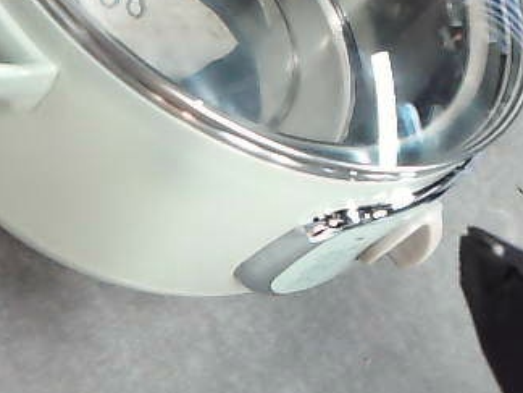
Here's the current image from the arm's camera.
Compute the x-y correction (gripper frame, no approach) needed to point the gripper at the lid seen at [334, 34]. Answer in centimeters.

Right: 6.0 cm, then down: 2.3 cm.

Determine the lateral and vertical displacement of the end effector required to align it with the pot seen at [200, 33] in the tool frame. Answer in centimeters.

Left: 0.8 cm, then down: 2.8 cm.

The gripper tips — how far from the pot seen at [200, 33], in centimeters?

Around 26.7 cm.

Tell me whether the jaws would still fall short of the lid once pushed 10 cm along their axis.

Yes.

